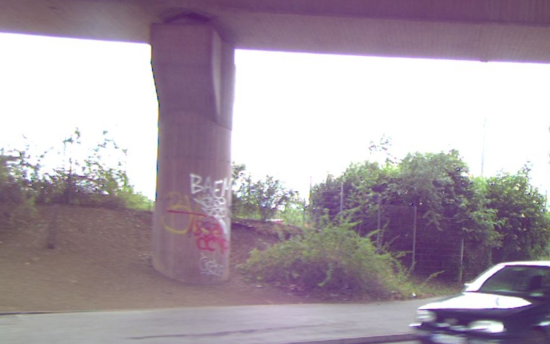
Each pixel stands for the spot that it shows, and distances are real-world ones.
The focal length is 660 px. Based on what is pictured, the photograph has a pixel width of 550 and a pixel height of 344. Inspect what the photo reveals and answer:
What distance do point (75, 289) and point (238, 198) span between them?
9.32m

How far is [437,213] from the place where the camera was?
2207 cm

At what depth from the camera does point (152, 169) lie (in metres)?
17.0

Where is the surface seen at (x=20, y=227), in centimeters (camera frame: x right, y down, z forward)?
(-666, 141, 1735)

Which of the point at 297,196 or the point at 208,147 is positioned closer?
the point at 208,147

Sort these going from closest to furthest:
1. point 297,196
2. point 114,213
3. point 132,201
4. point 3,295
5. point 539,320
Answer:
point 539,320
point 3,295
point 114,213
point 132,201
point 297,196

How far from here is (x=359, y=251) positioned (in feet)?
55.1

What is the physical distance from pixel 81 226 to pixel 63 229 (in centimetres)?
73

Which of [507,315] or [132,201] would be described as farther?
[132,201]

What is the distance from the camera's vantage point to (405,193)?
22.6 metres

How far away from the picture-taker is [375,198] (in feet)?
74.7

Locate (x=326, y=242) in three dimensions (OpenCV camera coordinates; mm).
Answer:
(1437, 1889, 18283)

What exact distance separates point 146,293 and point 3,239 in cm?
443

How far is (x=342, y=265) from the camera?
1637 cm

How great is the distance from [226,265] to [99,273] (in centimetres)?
370

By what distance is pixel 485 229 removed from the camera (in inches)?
875

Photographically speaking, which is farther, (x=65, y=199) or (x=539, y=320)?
(x=65, y=199)

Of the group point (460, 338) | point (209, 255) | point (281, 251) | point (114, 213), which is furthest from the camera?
point (114, 213)

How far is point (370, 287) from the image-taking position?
56.4 feet

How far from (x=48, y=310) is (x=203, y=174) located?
18.8 feet

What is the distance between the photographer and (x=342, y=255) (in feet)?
56.5

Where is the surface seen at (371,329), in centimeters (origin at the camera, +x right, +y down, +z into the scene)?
(166, 261, 1113)

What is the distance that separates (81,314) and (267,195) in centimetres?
1173
